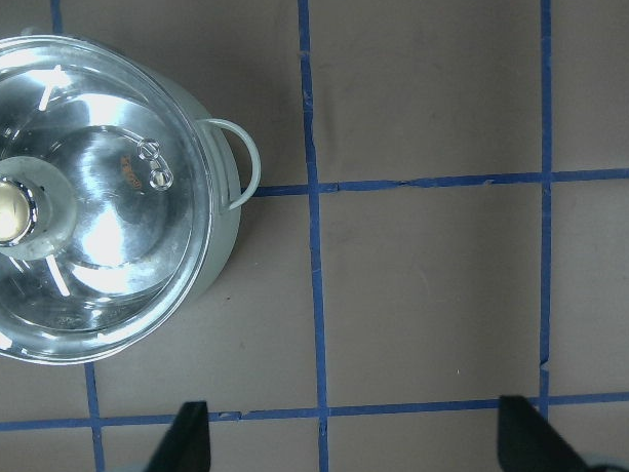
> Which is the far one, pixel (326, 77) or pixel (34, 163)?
pixel (326, 77)
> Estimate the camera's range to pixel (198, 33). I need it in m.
0.462 m
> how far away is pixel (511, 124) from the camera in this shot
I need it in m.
0.470 m
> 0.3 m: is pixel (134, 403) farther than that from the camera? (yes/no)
yes
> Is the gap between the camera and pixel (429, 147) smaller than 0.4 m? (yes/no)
no
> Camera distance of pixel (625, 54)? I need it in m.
0.461 m
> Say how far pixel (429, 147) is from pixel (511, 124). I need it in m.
0.084 m
